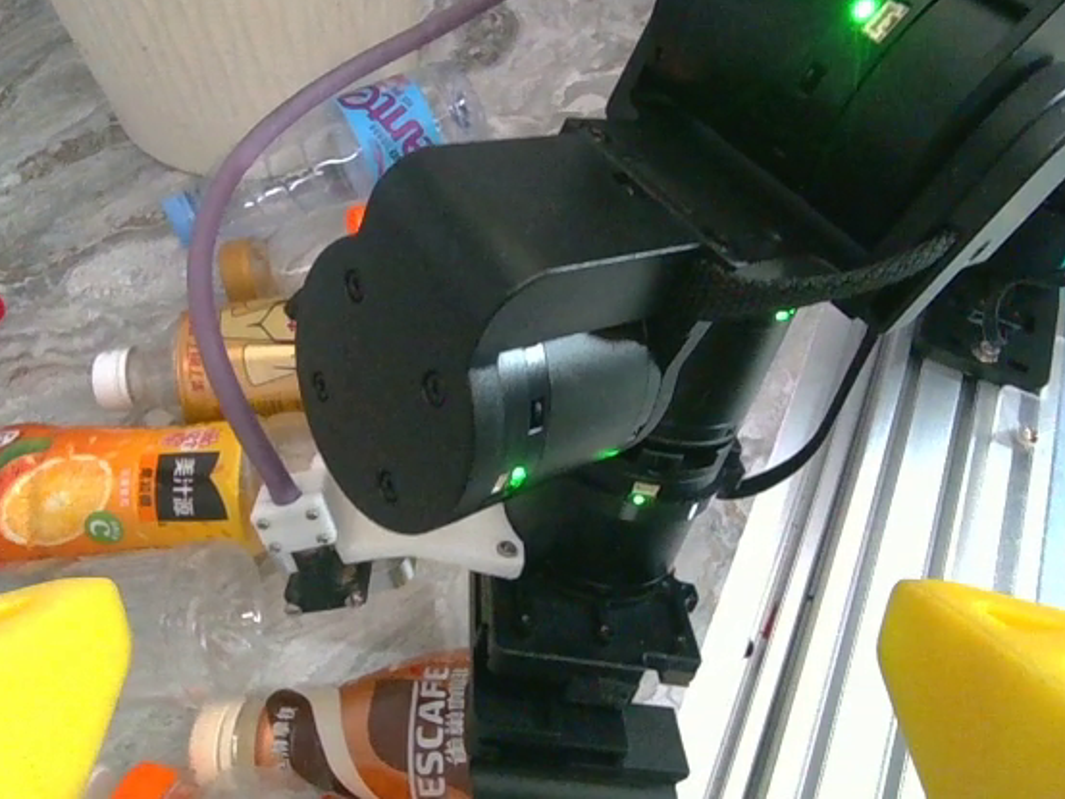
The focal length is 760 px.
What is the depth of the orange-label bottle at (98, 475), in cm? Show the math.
Physical span ≈ 5.4 cm
Opposite edges: (96, 428), (103, 552)
Span in pixels = √((103 − 96)² + (552 − 428)²) = 124 px
Distance from the camera = focal length × physical span ÷ span in pixels = 760 × 5.4 ÷ 124 = 33.1 cm
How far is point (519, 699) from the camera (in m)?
0.203
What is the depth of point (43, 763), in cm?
7.9
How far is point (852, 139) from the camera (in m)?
0.138
